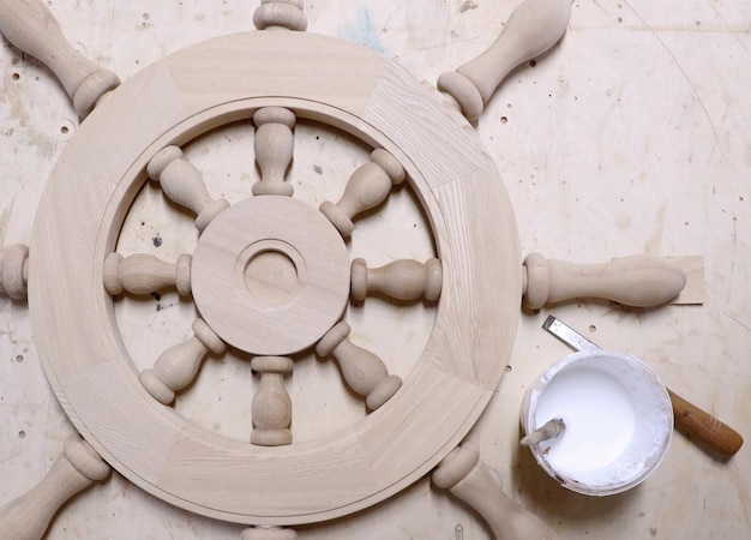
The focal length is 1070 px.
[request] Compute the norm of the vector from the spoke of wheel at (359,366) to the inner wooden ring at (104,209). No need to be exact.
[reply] around 0.29 m
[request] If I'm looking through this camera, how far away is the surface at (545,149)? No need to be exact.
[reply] around 1.11 m
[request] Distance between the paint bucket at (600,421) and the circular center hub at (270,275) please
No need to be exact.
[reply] around 0.35 m
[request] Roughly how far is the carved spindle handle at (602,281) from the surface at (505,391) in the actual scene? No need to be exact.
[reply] around 0.15 m
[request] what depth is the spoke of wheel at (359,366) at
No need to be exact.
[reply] around 1.02 m
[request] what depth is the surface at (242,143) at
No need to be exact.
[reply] around 1.09 m
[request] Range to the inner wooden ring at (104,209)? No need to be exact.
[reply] around 1.04 m
